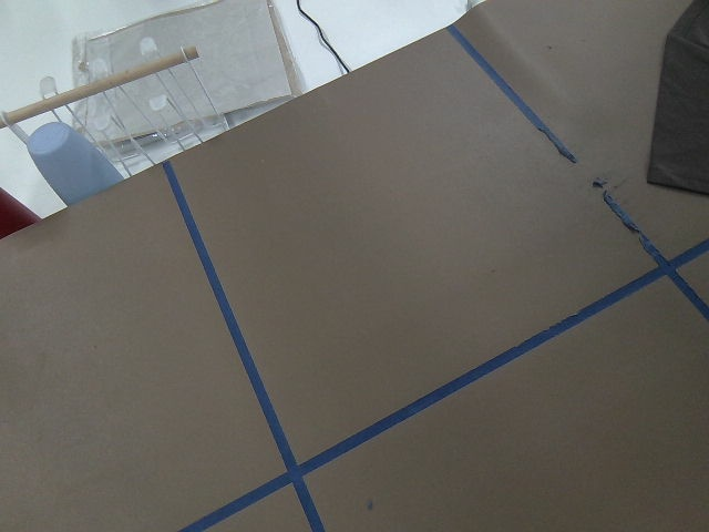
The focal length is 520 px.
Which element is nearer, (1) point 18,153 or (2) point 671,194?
(2) point 671,194

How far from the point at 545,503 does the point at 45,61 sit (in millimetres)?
991

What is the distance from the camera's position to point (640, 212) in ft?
1.727

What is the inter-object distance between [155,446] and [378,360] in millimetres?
226

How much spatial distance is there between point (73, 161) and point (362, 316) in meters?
0.384

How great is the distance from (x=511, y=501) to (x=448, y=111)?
422 millimetres

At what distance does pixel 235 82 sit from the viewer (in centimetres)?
79.8

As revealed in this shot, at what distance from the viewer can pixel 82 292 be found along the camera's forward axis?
0.568 meters

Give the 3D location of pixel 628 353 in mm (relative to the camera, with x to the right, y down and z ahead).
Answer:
(250, 77, 470)

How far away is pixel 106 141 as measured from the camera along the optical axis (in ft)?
2.399

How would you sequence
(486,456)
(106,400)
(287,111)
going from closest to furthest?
(486,456), (106,400), (287,111)

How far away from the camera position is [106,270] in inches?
22.68

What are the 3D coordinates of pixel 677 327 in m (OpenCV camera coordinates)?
(0.297, 0.054, 0.474)

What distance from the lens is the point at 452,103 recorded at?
2.019ft

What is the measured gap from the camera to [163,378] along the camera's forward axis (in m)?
0.515

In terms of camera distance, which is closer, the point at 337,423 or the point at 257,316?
the point at 337,423

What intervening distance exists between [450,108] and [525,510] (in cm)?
43.4

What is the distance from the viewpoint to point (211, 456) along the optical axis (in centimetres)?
47.8

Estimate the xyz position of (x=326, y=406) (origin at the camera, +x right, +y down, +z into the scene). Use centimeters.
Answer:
(-2.7, 12.9, 48.4)

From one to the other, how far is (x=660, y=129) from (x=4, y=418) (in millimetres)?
755

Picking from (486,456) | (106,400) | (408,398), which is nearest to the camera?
(486,456)

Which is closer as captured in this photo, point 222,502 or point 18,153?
point 222,502

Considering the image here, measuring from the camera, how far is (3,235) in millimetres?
631
